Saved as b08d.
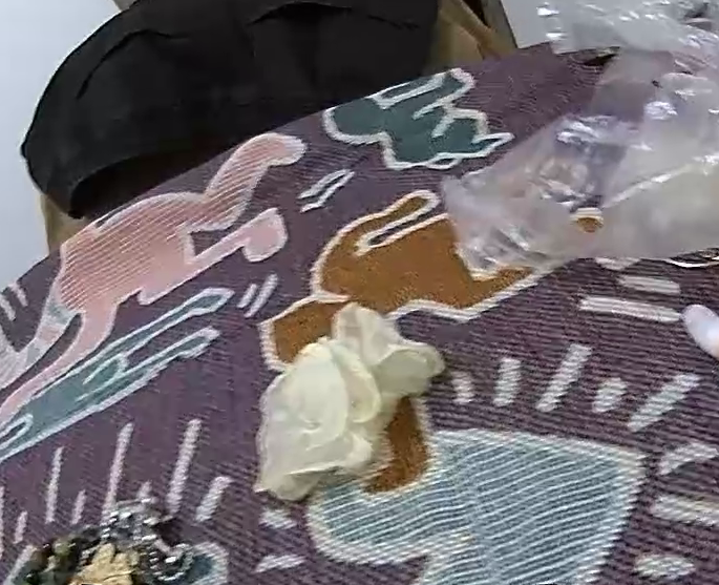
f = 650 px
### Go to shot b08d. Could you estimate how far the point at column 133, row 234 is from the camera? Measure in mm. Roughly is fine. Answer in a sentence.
The camera is separated from the point at column 133, row 234 by 453 mm.

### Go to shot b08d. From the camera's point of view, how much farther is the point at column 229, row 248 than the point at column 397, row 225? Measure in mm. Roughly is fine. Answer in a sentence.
The point at column 229, row 248 is farther from the camera than the point at column 397, row 225 by 67 mm.

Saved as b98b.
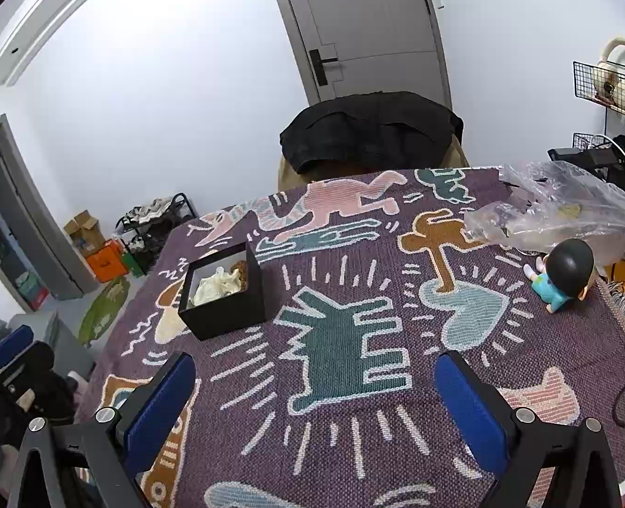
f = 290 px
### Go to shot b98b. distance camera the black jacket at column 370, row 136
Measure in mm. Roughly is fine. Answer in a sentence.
The depth of the black jacket at column 370, row 136 is 709 mm.

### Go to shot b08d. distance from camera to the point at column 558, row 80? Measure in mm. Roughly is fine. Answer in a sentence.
Measured from the camera, the point at column 558, row 80 is 406 mm away.

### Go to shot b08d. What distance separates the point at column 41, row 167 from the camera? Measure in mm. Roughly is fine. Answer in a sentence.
The range from the camera to the point at column 41, row 167 is 629 mm.

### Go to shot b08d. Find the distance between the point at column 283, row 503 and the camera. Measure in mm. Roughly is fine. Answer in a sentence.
The depth of the point at column 283, row 503 is 230 mm.

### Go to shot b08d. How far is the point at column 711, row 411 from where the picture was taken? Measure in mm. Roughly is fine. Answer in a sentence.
The camera's distance to the point at column 711, row 411 comes out to 187 mm.

